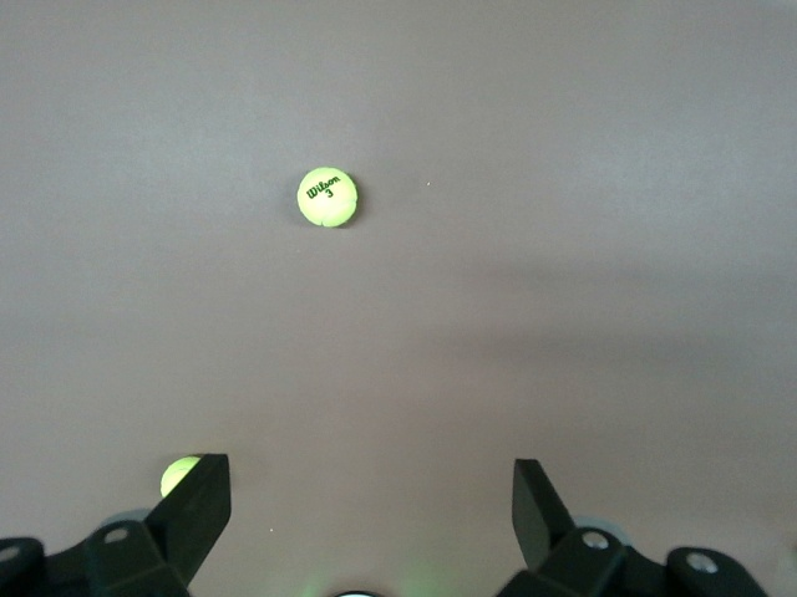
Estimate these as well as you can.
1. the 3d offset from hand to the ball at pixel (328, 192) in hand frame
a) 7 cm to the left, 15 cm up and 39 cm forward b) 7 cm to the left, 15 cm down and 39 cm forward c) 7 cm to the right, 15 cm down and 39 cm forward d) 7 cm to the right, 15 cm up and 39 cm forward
a) 7 cm to the left, 15 cm up and 39 cm forward
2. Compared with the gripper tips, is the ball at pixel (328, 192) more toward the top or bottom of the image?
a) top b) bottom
a) top
